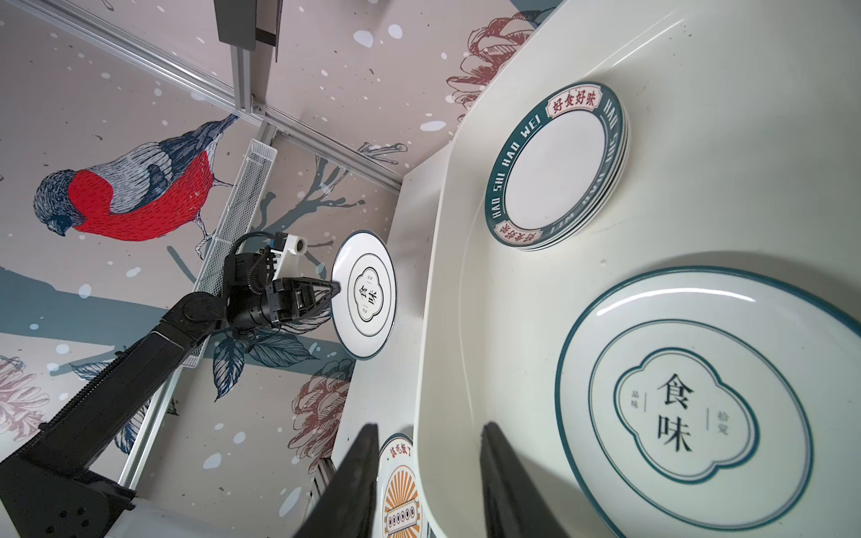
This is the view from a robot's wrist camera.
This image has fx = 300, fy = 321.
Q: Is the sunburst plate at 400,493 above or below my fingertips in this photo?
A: Below.
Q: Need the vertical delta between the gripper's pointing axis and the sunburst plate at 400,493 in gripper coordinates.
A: Down: 39.0 cm.
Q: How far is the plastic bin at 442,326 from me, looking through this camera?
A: 35.7 cm.
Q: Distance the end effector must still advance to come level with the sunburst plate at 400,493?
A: 19.2 cm.
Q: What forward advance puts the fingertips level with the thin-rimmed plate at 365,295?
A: 33.3 cm.
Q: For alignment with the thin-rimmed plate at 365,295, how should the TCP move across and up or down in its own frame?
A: Left: 9.3 cm and down: 16.0 cm.
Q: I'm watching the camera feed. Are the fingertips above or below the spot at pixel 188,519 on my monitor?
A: Above.
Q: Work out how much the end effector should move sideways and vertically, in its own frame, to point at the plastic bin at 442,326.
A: Right: 1.9 cm and down: 13.4 cm.
